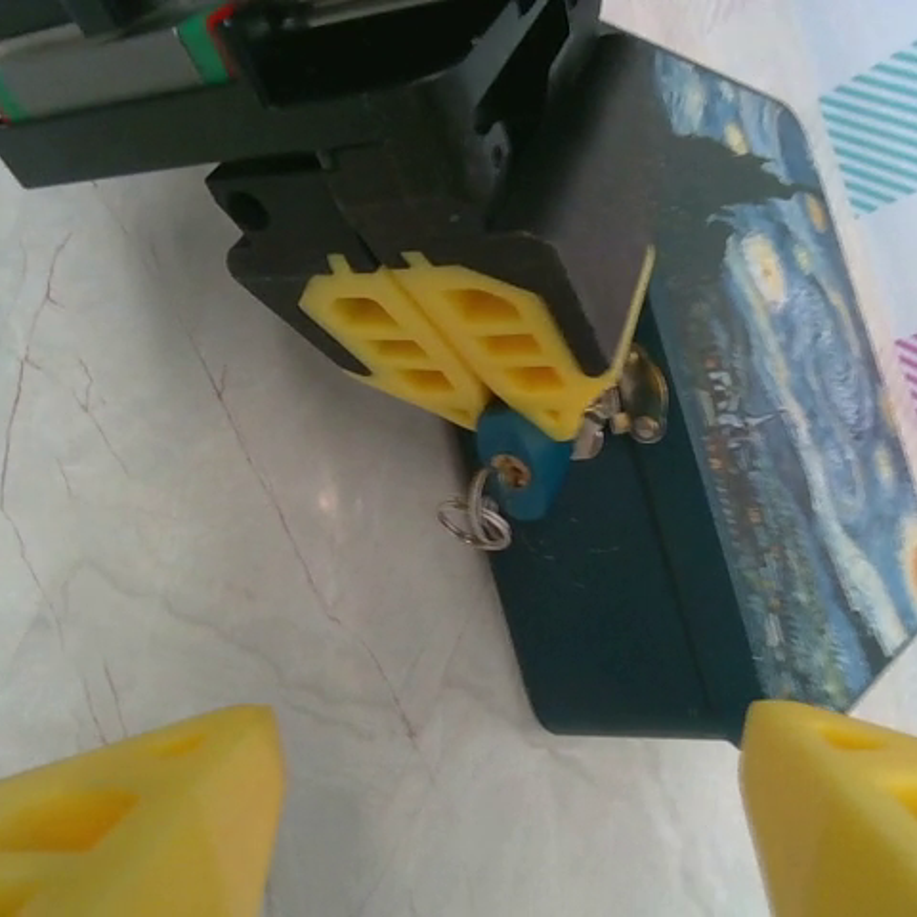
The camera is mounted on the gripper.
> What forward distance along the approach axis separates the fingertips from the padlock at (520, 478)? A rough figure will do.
Around 2 in.
